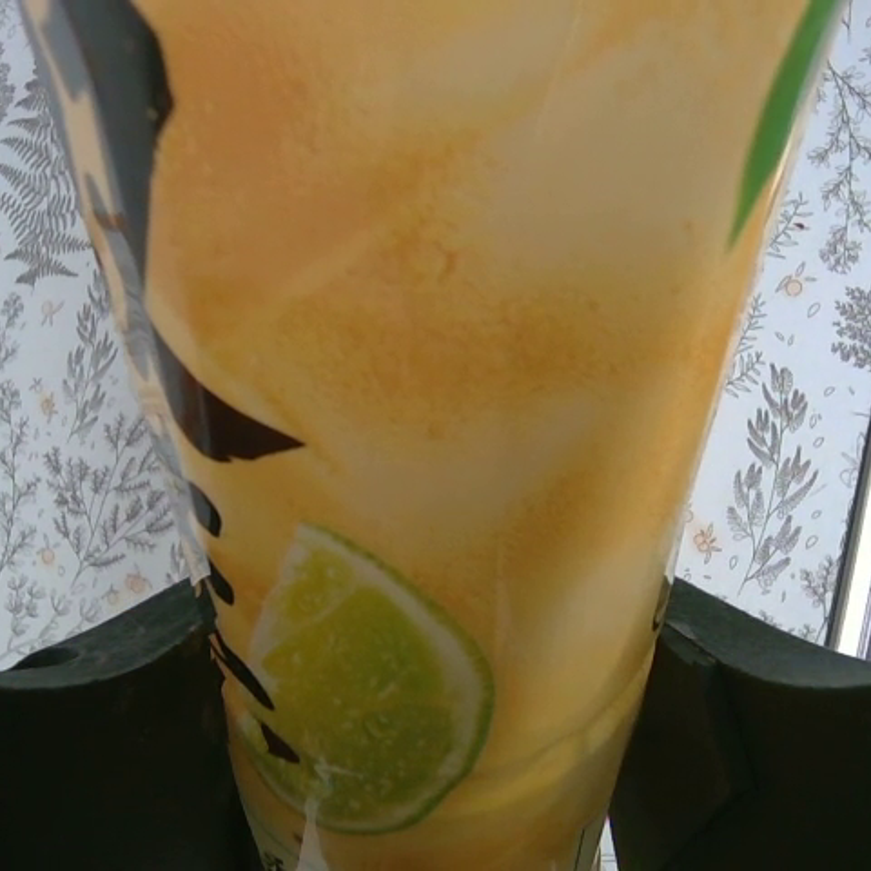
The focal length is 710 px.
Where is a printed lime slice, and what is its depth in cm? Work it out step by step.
Pixel: (376, 681)
Opposite edges: (255, 643), (477, 754)
Span in the image = sqrt((477 - 255)^2 + (754 - 643)^2) = 248 px
True span: about 2.6 cm
Depth = focal length * true span / span in the image = 710 * 2.6 / 248 = 7.4 cm
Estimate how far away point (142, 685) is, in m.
0.066
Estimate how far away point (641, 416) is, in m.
0.060
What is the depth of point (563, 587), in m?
0.067
